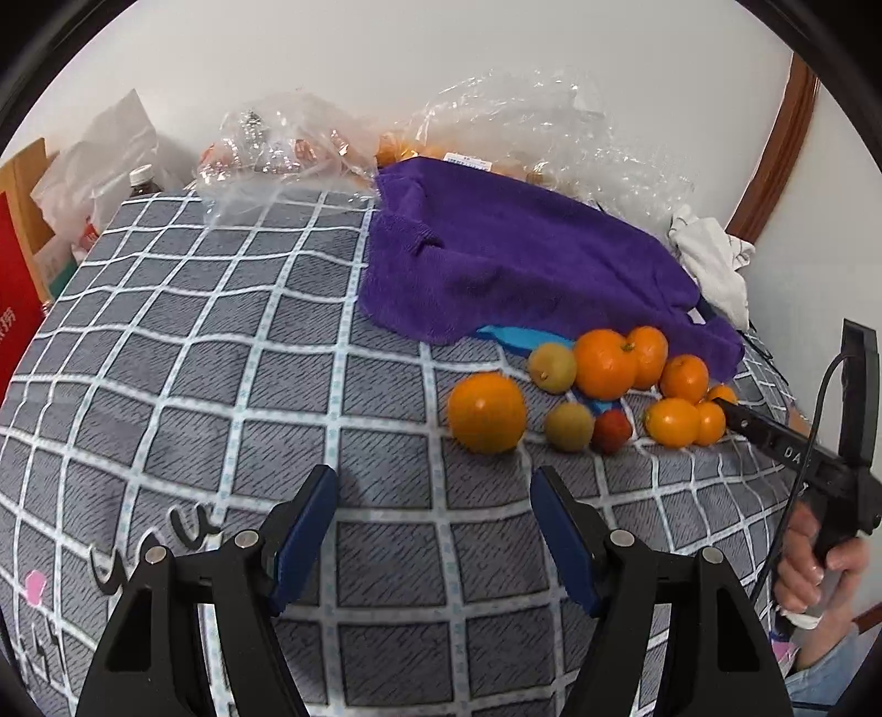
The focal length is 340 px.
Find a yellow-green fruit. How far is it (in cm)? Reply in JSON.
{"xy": [568, 424], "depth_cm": 14.7}
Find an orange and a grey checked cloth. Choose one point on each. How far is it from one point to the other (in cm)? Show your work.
Orange: pixel (485, 407), depth ≈ 13.0 cm
Grey checked cloth: pixel (197, 367), depth ≈ 13.2 cm
Difference in the image plane ≈ 13.3 cm
Depth difference = 13.2 - 13.0 = 0.2 cm
Distance = √(difference in the image plane² + depth difference²) = √(13.3² + 0.2²) = 13.3 cm
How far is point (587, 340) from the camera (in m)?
0.176
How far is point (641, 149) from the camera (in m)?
0.392
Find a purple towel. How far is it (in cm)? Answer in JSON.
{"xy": [491, 274], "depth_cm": 17.3}
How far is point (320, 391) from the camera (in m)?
0.142
